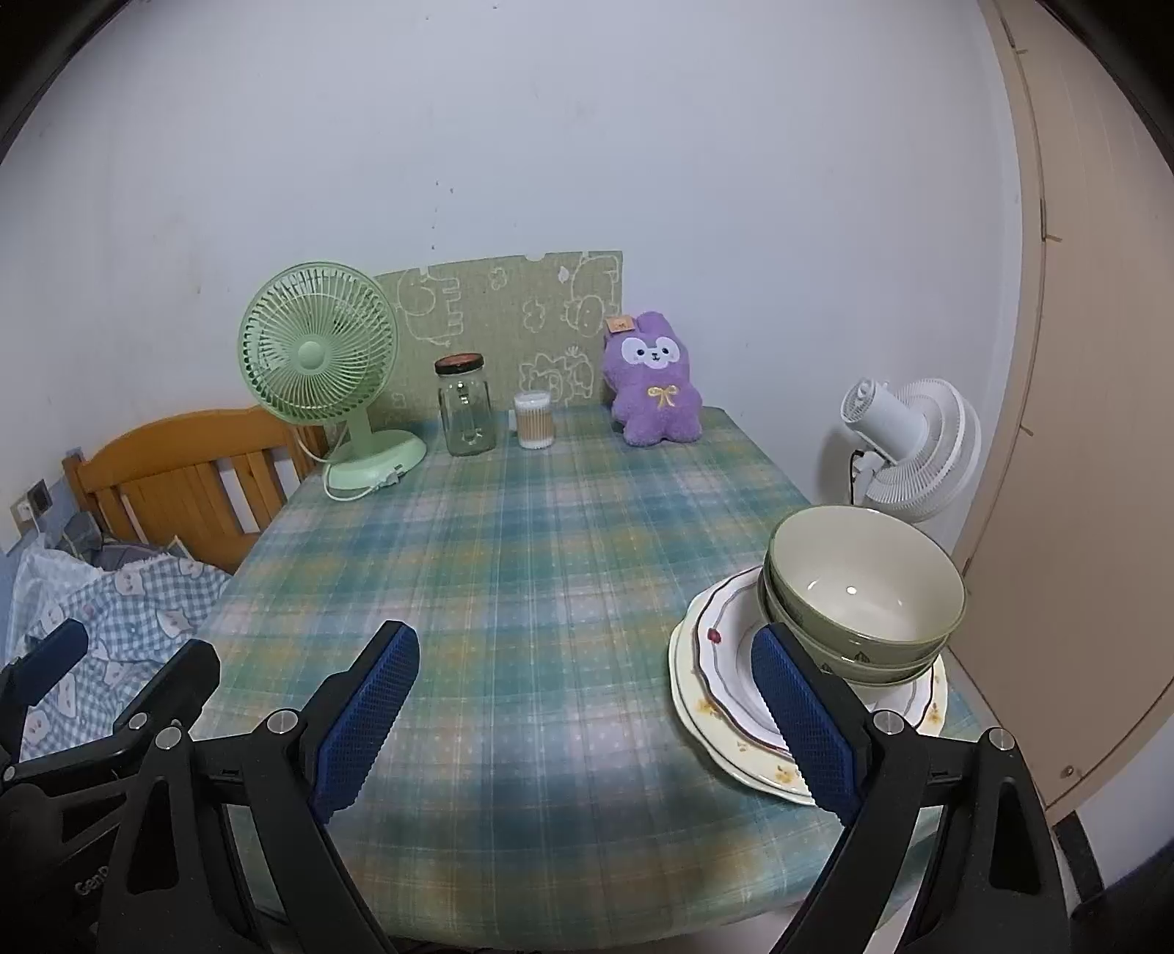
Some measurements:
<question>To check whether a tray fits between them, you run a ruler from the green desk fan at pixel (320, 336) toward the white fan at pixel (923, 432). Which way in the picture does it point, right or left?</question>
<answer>Right.</answer>
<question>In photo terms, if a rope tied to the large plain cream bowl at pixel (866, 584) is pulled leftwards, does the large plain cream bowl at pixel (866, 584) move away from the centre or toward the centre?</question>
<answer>Toward the centre.</answer>
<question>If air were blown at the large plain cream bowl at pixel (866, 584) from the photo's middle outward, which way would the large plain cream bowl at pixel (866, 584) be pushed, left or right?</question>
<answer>Right.</answer>
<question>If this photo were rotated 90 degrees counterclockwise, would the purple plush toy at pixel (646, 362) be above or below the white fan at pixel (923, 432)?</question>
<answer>Below.</answer>
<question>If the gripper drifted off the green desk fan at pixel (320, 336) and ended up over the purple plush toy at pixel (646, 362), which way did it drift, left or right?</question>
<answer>Right.</answer>
